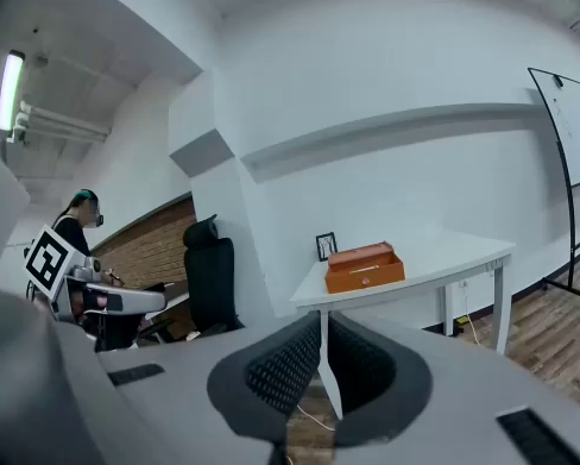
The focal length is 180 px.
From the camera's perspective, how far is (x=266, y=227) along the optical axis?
4.124 ft

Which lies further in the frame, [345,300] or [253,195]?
[253,195]

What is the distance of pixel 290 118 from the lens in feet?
3.199

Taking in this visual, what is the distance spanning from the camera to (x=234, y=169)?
1.106 m

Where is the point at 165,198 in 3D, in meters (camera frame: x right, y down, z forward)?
(-1.063, -0.275, 1.409)

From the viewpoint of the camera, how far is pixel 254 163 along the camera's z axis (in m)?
1.237

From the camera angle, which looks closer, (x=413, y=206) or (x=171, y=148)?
(x=413, y=206)

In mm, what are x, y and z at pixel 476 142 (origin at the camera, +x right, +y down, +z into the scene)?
(1247, -619, 741)

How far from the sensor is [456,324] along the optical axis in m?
0.911

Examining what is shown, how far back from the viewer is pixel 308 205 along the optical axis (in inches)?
45.76

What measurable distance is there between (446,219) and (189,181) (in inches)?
72.40

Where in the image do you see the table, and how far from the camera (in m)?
(441, 262), 0.481 m

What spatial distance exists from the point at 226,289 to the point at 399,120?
145.7 cm

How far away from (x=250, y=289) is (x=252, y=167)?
833mm

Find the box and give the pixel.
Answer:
[363,266]

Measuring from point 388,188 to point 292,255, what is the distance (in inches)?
30.14

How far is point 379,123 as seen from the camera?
0.913 metres

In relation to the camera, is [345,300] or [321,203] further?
[321,203]

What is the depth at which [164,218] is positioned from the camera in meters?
1.616
